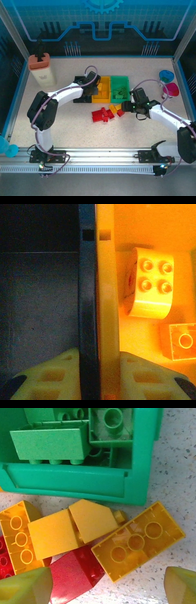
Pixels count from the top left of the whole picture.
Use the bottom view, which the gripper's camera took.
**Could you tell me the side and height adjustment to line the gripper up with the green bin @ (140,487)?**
right 0.022 meters, up 0.035 meters

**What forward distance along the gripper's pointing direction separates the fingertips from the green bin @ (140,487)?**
0.042 meters

